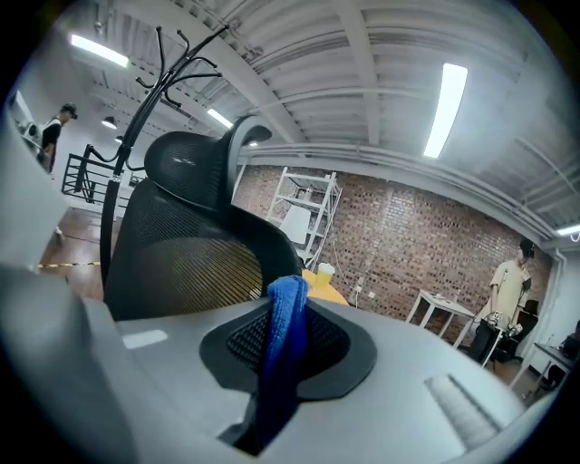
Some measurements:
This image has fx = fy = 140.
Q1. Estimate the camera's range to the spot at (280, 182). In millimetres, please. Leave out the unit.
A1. 2492

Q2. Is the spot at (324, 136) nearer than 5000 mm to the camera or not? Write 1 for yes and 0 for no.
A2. 1

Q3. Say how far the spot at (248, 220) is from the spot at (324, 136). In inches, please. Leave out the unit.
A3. 122.4

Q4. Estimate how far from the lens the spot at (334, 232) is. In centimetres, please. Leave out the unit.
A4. 249.3

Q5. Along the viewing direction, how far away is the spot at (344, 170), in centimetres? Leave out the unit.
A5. 249.4

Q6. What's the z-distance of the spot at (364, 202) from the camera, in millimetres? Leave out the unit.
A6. 2283

